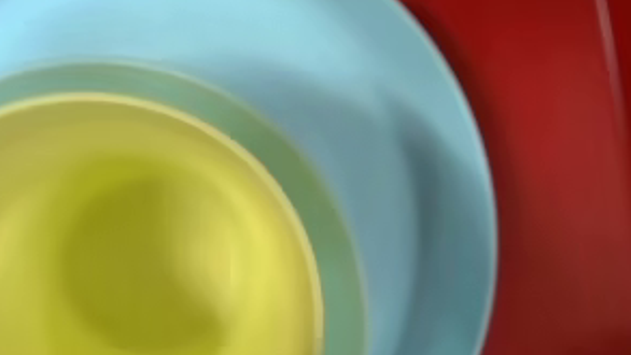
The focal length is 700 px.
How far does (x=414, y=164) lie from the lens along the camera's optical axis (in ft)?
0.661

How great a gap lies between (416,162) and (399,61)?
29 millimetres

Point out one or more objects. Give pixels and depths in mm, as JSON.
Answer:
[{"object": "red tray", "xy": [558, 11], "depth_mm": 215}, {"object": "small yellow cup", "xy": [74, 323], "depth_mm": 171}, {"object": "light blue plate", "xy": [365, 78], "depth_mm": 199}]

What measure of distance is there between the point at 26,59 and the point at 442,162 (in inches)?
4.73

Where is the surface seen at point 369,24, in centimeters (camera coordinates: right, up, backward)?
(1.4, 4.1, -19.0)

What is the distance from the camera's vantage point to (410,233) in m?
0.204

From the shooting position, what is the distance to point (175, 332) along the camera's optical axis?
0.592 feet

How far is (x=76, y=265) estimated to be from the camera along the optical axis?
0.175 metres

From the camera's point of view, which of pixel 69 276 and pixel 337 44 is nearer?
pixel 69 276

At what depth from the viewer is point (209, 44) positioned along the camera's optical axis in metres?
0.200

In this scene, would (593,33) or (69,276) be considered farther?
(593,33)

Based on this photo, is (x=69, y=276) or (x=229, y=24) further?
(x=229, y=24)

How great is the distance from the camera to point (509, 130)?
0.213 meters

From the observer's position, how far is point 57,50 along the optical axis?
19.6 cm

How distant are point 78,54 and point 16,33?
0.018 metres

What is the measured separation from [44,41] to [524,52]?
0.141 m

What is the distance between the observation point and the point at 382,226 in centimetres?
20.5

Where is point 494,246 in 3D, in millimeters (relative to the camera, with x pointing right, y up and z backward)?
(48, -19, -190)
